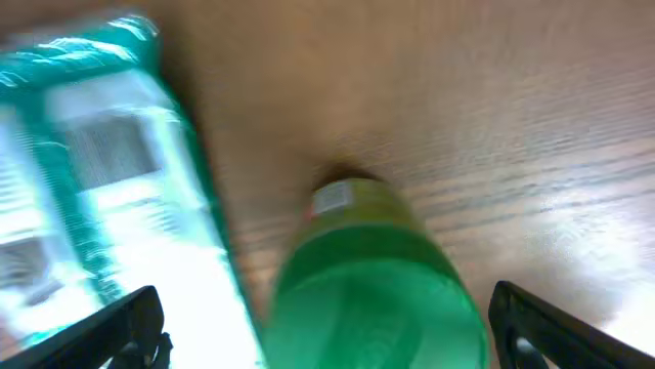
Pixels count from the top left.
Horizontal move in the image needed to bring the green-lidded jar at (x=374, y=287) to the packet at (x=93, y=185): left.
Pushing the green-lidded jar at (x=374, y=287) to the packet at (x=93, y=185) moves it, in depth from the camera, farther
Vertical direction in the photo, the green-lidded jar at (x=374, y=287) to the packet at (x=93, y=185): up.
